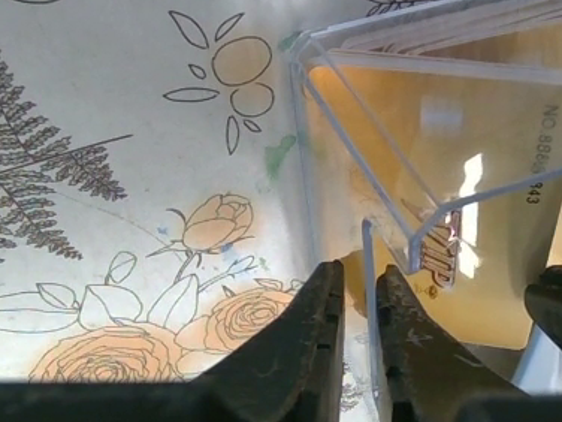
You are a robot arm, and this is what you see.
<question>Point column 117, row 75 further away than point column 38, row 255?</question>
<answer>No.</answer>
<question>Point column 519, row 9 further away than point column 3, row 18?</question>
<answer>Yes.</answer>
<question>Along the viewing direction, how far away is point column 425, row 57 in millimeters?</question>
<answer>Approximately 128mm.</answer>
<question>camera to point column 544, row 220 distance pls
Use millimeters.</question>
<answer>140mm, roughly.</answer>
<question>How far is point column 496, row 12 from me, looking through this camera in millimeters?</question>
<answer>The depth is 141mm.</answer>
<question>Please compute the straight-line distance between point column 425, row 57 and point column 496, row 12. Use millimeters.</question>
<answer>My estimate is 27mm.</answer>
